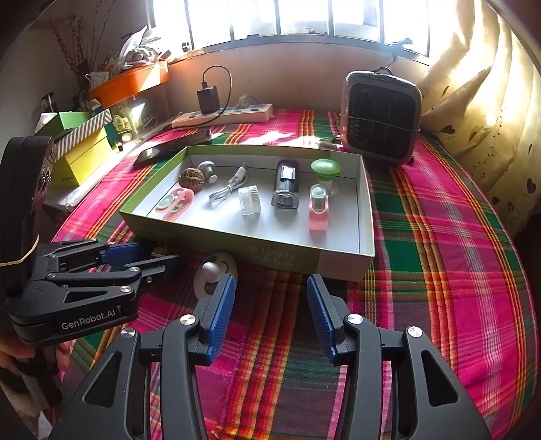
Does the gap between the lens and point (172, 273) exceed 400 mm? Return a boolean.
False

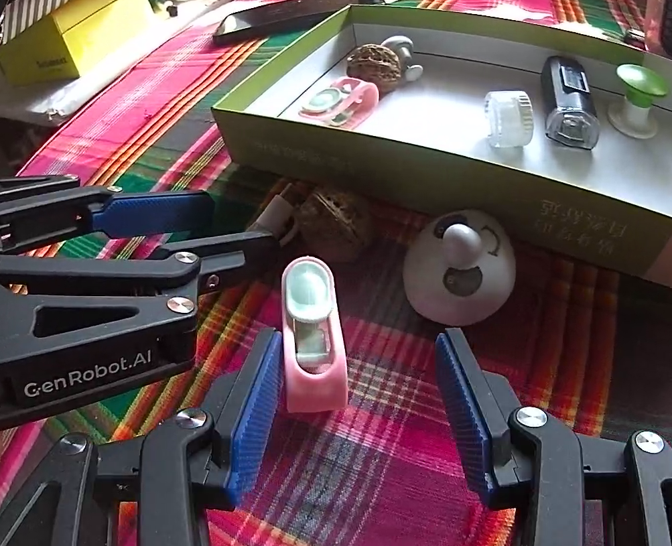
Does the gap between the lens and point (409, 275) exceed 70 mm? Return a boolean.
True

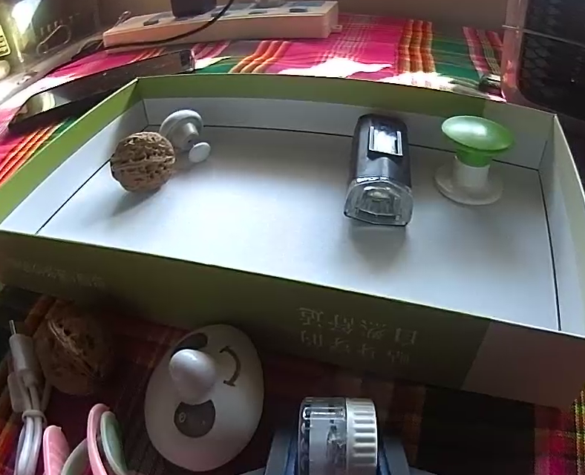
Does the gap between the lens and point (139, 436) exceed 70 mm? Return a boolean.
True

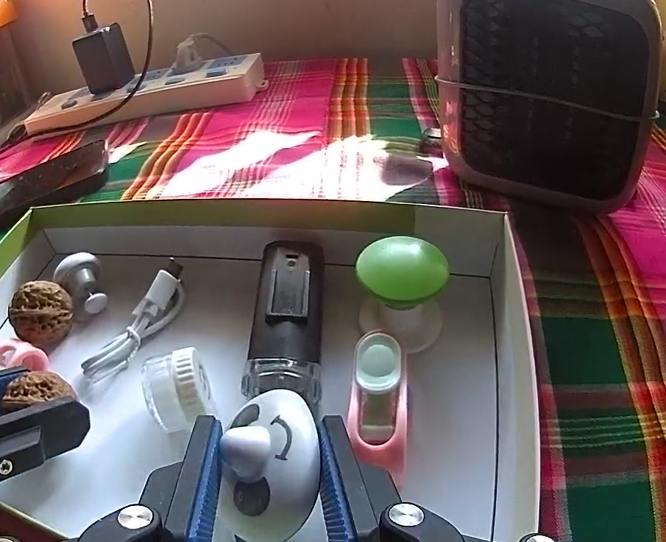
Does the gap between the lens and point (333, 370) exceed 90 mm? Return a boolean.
True

